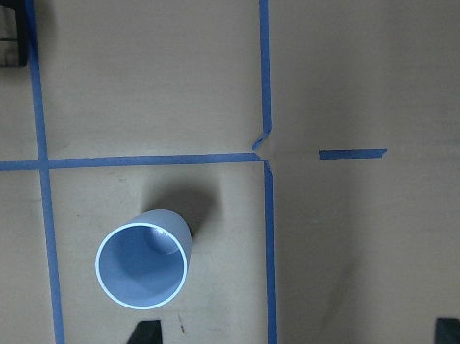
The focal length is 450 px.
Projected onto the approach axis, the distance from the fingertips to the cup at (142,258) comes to 0.30 meters.
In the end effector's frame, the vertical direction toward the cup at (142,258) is down.
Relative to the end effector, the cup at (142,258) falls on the left.
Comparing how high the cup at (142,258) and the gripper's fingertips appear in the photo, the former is higher.
